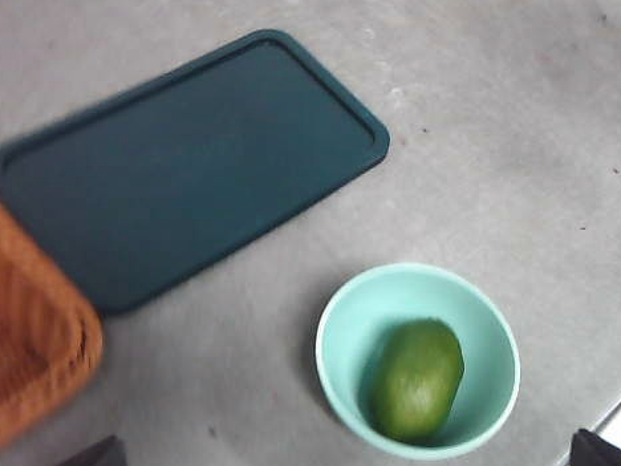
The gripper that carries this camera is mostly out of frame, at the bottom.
<question>From the wrist camera, does the avocado at (415, 379) show up left or right of the gripper?</question>
<answer>right</answer>
<question>Distance between end-effector fingertips and the bowl at (349, 323)? Give it in centimetres.</question>
<answer>26.3</answer>
<question>tcp to the avocado at (415, 379) along the approach axis, how far
Give it in centimetres.</question>
<answer>20.9</answer>
